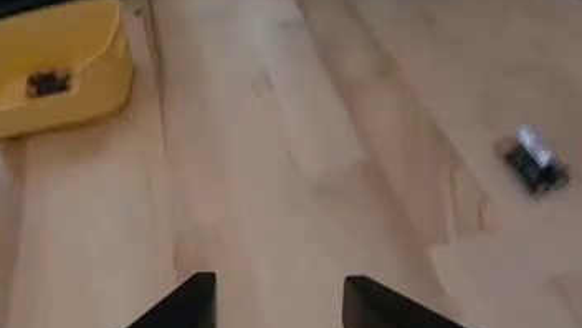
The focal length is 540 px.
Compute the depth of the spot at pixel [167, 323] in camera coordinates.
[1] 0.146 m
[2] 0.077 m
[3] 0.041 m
2

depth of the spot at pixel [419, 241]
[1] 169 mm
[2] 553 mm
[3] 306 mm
3

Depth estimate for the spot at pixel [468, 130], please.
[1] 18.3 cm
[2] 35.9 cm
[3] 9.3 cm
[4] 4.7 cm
2

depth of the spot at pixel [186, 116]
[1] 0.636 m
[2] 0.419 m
2

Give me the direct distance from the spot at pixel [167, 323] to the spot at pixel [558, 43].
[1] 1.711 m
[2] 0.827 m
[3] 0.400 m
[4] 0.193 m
3

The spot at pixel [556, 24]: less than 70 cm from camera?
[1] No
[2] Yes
2

